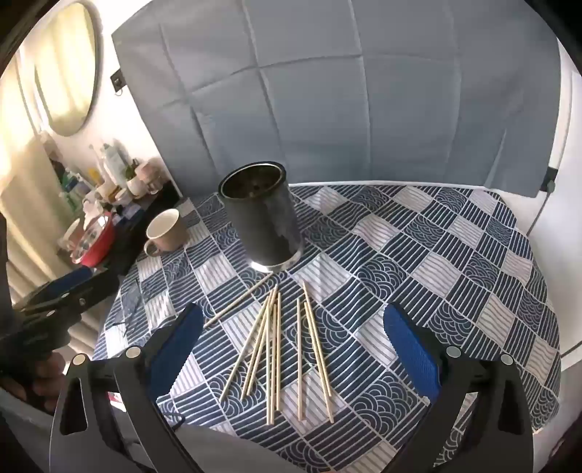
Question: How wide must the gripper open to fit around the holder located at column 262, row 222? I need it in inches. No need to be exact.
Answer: 4 inches

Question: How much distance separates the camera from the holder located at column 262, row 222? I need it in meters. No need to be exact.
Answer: 0.33 meters

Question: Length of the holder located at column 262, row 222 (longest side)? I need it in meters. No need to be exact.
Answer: 0.20 meters

